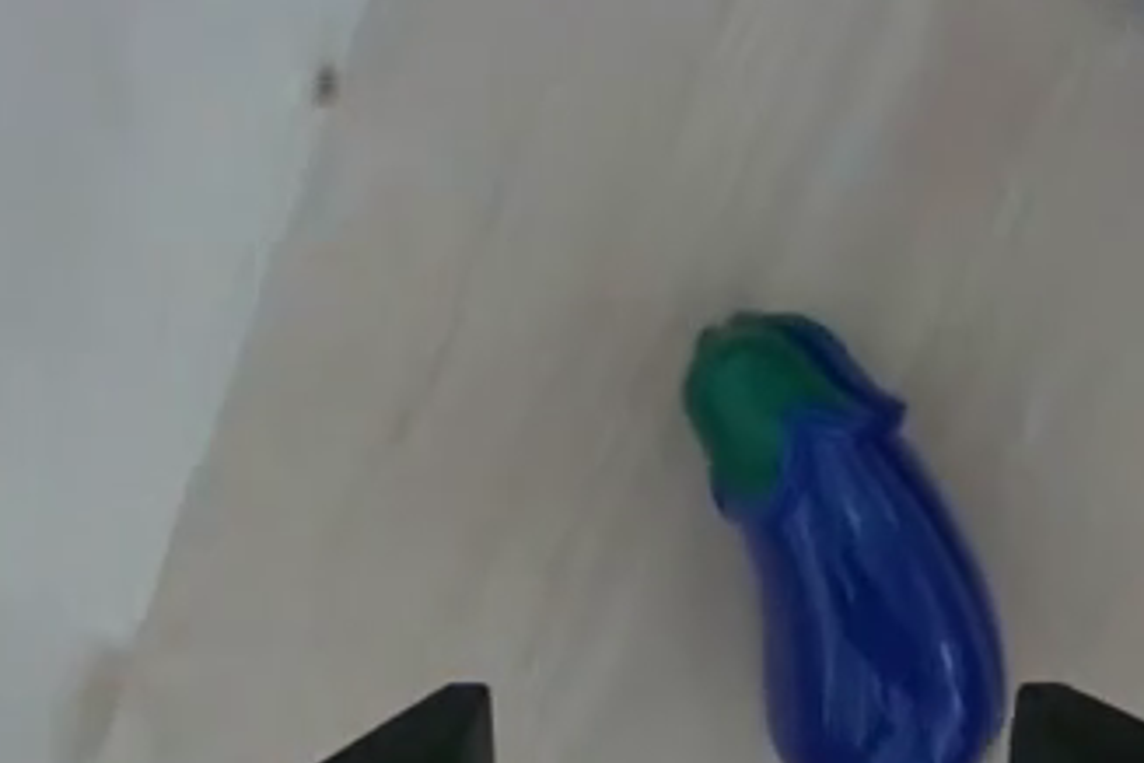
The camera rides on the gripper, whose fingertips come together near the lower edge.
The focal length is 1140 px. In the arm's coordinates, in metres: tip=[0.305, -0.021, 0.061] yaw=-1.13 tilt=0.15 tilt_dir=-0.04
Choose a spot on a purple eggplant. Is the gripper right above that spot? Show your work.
Purple eggplant: at (855, 607)
Going straight down, the gripper lands at: (695, 567)
Offset right in the image ≈ 0.021 m
Offset up in the image ≈ 0.000 m
Image right, in the arm's axes = (cos(yaw), sin(yaw)) = (cos(-1.13), sin(-1.13)) = (0.427, -0.904)
Image up, in the arm's axes = (-sin(yaw), cos(yaw)) = (0.904, 0.427)
Move = offset right * image right + offset up * image up = 0.021 * (0.427, -0.904) + 0.000 * (0.904, 0.427) = (0.009, -0.019) m
Target = tip + move = (0.305, -0.021) + (0.009, -0.019) = (0.314, -0.040) m
Length of the move = sqrt(0.009^2 + (-0.019)^2) = 0.021 m
Lined up (within 0.02 m)? 0.021 >= 0.02, so no
